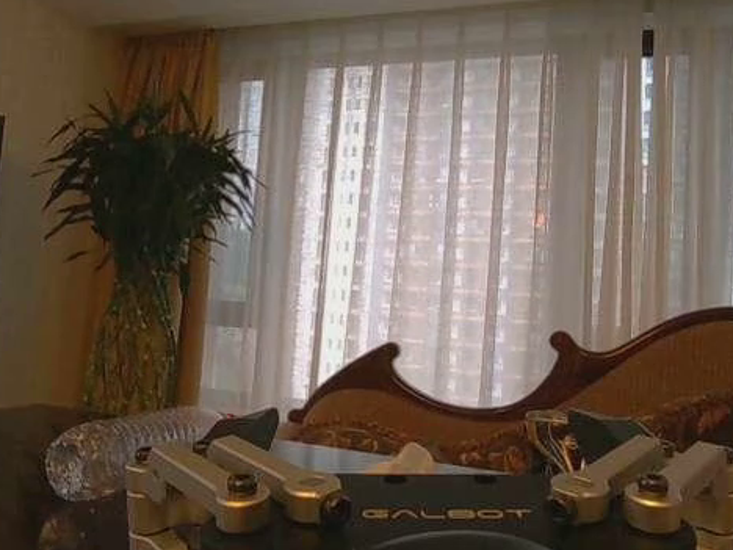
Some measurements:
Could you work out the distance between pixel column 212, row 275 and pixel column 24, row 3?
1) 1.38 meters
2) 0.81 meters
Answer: 1) 1.38 meters
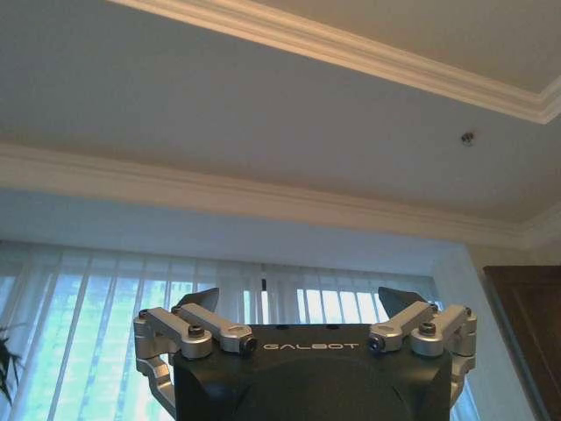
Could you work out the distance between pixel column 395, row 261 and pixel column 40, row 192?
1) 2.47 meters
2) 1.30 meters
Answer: 1) 2.47 meters
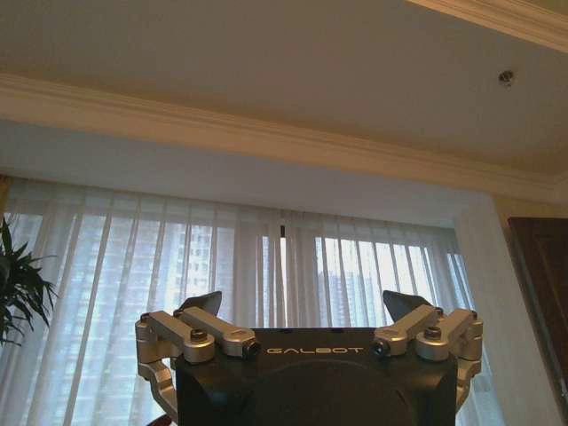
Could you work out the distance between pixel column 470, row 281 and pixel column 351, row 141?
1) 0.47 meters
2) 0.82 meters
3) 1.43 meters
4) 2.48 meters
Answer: 3) 1.43 meters
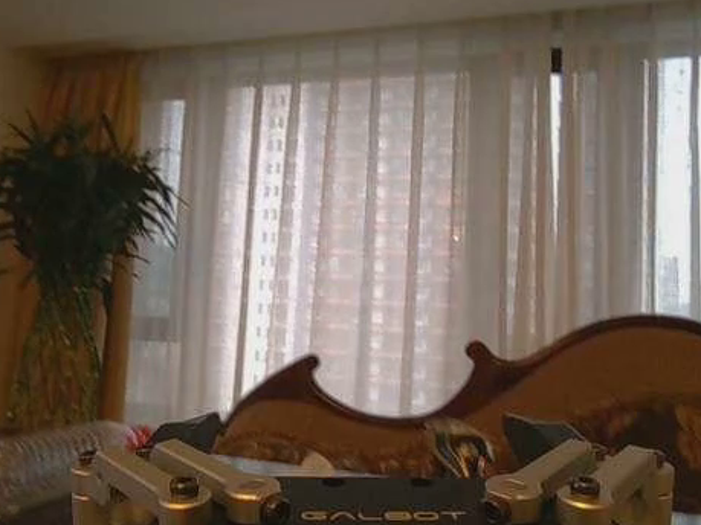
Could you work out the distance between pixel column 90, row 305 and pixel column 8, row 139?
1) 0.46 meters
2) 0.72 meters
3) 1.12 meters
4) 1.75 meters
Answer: 3) 1.12 meters
